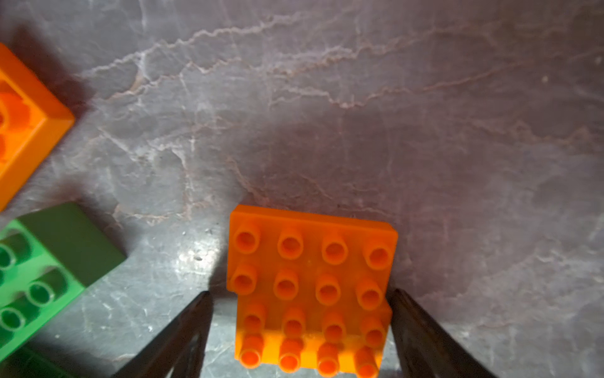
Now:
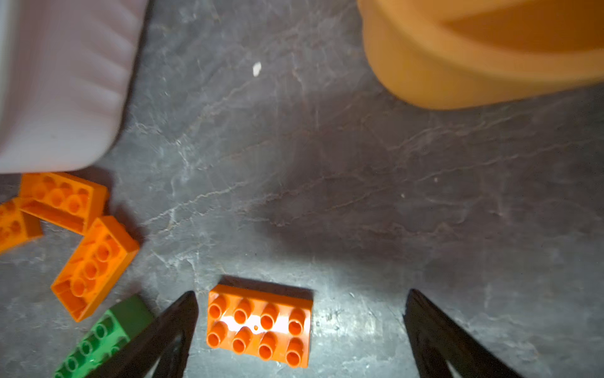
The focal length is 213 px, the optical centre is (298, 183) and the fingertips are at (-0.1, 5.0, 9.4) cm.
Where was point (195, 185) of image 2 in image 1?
[191, 8]
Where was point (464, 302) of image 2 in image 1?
[568, 232]
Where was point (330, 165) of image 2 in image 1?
[450, 8]
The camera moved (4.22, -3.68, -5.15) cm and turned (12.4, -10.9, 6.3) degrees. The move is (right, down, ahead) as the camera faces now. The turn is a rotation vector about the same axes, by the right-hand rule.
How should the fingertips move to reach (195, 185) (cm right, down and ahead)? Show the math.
In image 1: (191, 8)
Lens distortion: small
Without the rotation = (191, 8) rotated by (-12.4, 10.9, -6.3) degrees = (235, 91)
Shift in y = 91 - 185 = -94 px
Pixels from centre = 91 - 183 = -92 px
Depth = (focal length * move down - pixels from centre * move ahead) / shift = (213 * (-3.68) - (-92) * (-5.15)) / (-94) = (-783.84 - 473.8) / (-94) = -1257.64 / (-94) = 13.4 cm
Right of the camera = (x - centre x) * depth / focal length = (195 - 298) * 13.4 / 213 = -6.5 cm
Down from the camera = (y - centre y) * depth / focal length = (185 - 183) * 13.4 / 213 = 0.1 cm
From the fingertips = (right, down, depth) - fingertips = (-6.5, 0.1, 13.4) - (-0.1, 5.0, 9.4) = (-6.4, -4.9, 4.0) cm
Between the fingers? no
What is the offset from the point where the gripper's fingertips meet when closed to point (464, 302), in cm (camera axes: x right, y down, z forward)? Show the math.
In image 1: (568, 232)
Lens distortion: small
Without the rotation = (568, 232) rotated by (-12.4, 10.9, -6.3) degrees = (751, 265)
Shift in x = 751 - 464 = 287 px
Pixels from centre = 751 - 298 = 453 px
Depth = (focal length * move right - pixels from centre * move ahead) / shift = (213 * 4.22 - 453 * (-5.15)) / 287 = (898.86 - (-2332.95)) / 287 = 3231.81 / 287 = 11.3 cm
Right of the camera ≈ 8.8 cm
Down from the camera ≈ 5.9 cm
From the fingertips = (right, down, depth) - fingertips = (8.8, 5.9, 11.3) - (-0.1, 5.0, 9.4) = (8.9, 0.9, 1.9) cm
Between the fingers? no
